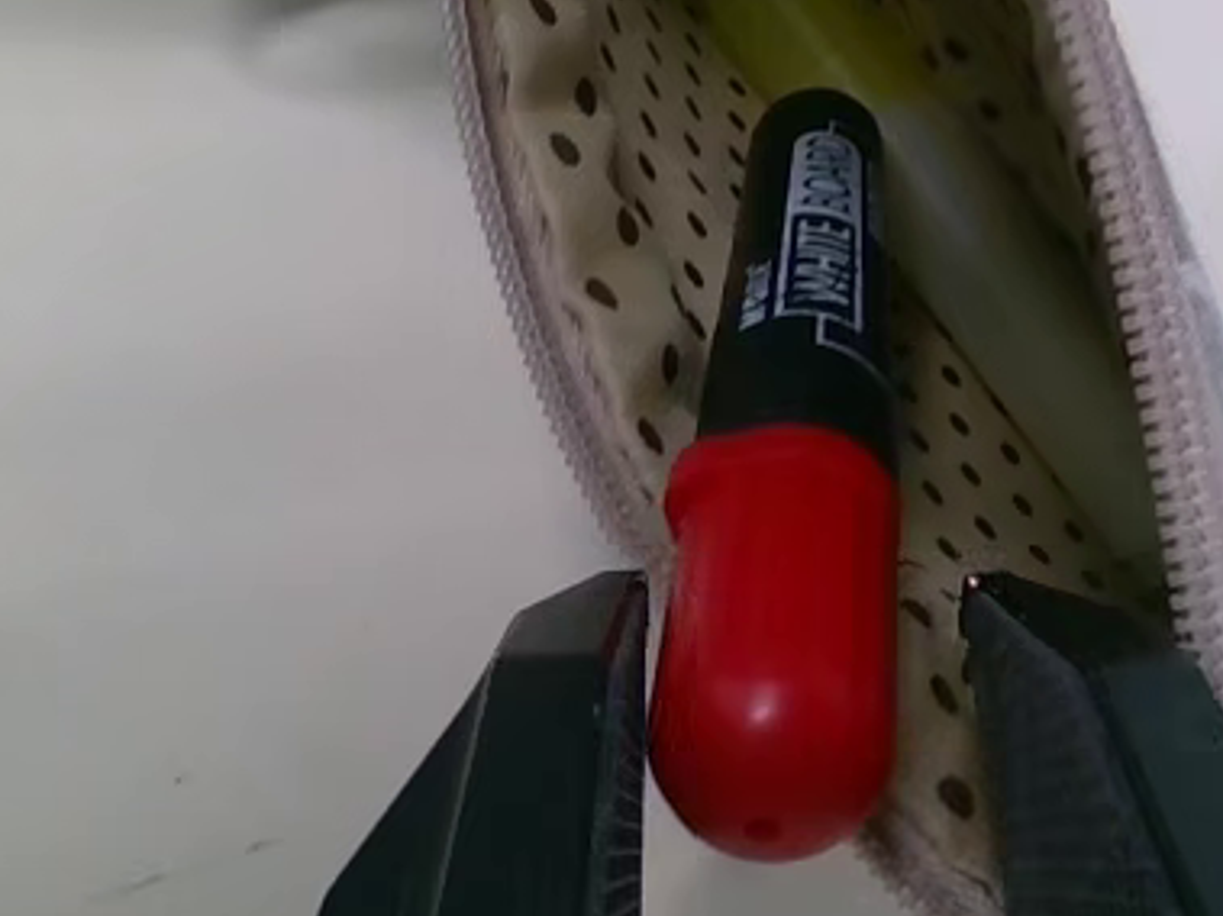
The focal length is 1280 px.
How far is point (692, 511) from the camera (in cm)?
10.3
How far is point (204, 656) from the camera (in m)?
0.138
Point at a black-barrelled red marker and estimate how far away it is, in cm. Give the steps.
Position in the image: (782, 498)
Edge pixels: (673, 470), (899, 477)
Size in pixels = √((899 − 673)² + (477 − 470)²) = 226 px
Real size ≈ 1.9 cm
Distance = focal length × real size ÷ size in pixels = 1280 × 1.9 ÷ 226 = 10.8 cm
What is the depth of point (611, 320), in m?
0.123
